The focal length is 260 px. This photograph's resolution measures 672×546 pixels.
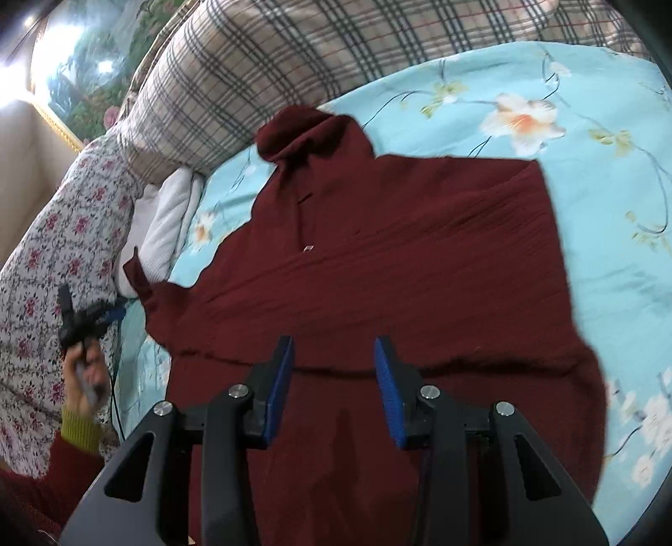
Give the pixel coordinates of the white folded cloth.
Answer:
[168,222]

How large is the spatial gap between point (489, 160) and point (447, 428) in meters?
0.24

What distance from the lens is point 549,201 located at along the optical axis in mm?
143

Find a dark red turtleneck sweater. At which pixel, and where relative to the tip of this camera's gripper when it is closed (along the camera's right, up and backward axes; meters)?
(378, 260), offset (0.038, 0.053, -0.096)

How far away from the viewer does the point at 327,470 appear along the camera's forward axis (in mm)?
159

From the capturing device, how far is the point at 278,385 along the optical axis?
0.287ft

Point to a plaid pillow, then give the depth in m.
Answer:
[273,63], 0.298 m

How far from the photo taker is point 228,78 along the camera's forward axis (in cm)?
31.9

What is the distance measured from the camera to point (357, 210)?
0.27 meters

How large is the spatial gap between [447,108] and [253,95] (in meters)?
0.32

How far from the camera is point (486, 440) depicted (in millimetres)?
62

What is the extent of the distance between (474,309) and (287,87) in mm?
425

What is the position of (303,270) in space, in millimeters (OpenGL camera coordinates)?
(-30, 9, -263)

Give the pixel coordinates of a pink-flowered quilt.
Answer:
[63,235]

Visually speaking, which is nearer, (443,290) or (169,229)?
(443,290)

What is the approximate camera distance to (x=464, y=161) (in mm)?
217

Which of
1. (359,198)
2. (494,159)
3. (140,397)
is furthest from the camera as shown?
(140,397)

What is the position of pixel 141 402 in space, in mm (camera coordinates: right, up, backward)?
(-400, -256, -384)

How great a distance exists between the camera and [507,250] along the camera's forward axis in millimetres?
155

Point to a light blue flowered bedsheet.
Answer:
[546,117]

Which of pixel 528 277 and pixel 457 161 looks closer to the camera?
pixel 528 277

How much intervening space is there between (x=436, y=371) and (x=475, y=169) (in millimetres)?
185
